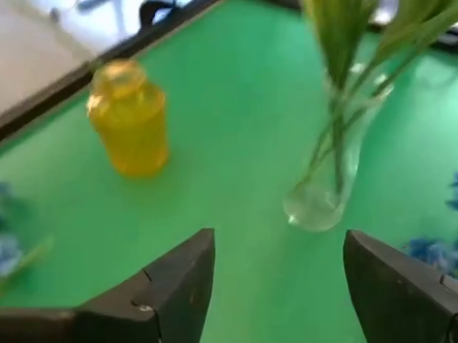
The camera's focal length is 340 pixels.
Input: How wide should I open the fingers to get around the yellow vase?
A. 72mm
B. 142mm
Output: A
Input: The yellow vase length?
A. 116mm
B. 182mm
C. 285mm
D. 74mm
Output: A
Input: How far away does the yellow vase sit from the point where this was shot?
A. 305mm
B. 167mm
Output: A
